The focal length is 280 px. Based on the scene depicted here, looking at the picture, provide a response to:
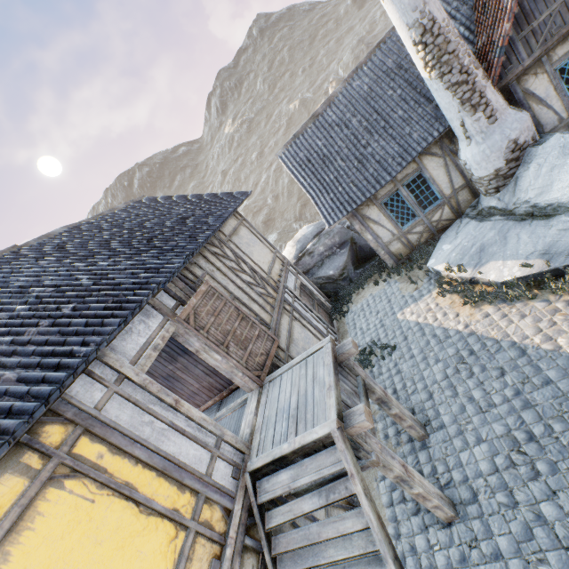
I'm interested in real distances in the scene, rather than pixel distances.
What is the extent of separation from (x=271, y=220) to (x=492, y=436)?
4142 centimetres

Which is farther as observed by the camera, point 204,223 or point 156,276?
point 204,223

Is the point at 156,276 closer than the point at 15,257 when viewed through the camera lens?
Yes

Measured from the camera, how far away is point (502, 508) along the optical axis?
432 centimetres

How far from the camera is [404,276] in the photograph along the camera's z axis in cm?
1026

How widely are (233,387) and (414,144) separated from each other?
871 centimetres

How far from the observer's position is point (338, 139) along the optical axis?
10.0 meters

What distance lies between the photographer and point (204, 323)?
5535mm

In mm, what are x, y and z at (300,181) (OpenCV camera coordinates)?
(587, -3874, 10734)

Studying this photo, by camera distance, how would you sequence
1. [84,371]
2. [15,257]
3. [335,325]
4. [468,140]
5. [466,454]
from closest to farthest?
[84,371], [466,454], [15,257], [468,140], [335,325]

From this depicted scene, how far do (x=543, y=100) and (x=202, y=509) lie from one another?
1183 centimetres

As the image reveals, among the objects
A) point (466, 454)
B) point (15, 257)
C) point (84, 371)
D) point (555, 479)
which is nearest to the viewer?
point (84, 371)

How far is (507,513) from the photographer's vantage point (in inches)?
167

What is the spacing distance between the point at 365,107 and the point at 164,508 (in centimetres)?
1142

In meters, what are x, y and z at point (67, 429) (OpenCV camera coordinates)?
(-2.43, 1.63, 3.18)

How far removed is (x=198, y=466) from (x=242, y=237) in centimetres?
706

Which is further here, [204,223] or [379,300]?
[379,300]

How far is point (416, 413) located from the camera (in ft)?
20.8

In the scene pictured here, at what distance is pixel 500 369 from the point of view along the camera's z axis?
570cm

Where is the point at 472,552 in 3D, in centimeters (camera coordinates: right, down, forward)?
(280, 399, 423)

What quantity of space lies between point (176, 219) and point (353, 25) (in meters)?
83.5

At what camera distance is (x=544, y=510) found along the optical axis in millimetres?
3998

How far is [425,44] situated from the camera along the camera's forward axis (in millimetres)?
6906
